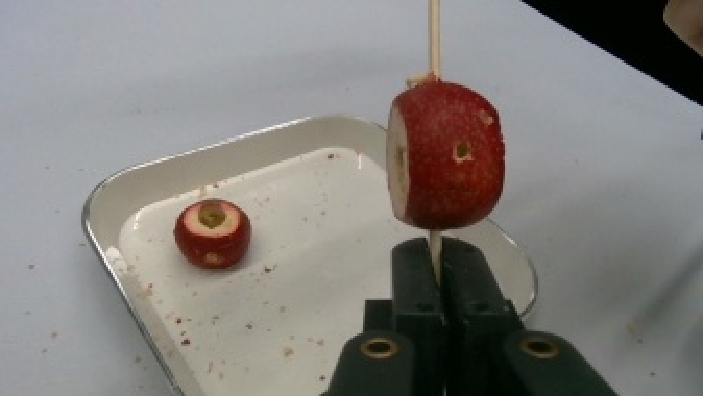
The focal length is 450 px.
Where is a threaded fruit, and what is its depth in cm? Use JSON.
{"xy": [445, 155], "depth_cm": 7.4}
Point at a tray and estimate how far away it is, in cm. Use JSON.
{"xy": [109, 196], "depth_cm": 18.5}
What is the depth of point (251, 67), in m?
0.299
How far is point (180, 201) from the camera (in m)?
0.208
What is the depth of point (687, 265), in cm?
25.4
